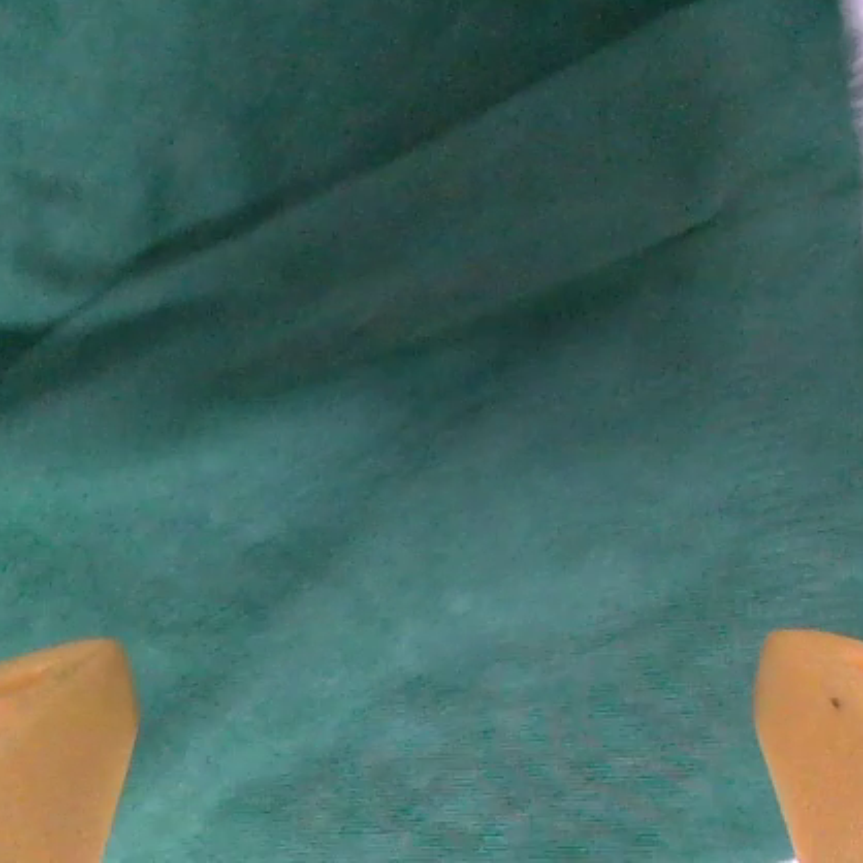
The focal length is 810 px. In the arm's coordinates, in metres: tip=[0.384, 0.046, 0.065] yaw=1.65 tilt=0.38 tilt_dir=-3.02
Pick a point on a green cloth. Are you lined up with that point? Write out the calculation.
Green cloth: at (321, 290)
Spot straight below the gripper: (446, 548)
Offset right in the image ≈ -0.021 m
Offset up in the image ≈ 0.047 m
Image right, in the arm's axes = (cos(yaw), sin(yaw)) = (cos(1.65), sin(1.65)) = (-0.079, 0.997)
Image up, in the arm's axes = (-sin(yaw), cos(yaw)) = (-0.997, -0.079)
Move = offset right × image right + offset up × image up = -0.021 × (-0.079, 0.997) + 0.047 × (-0.997, -0.079) = (-0.045, -0.025) m
Target = tip + move = (0.384, 0.046) + (-0.045, -0.025) = (0.339, 0.021) m
Length of the move = √((-0.045)² + (-0.025)²) = 0.051 m
Lined up (within 0.02 m)? 0.051 ≥ 0.02, so no
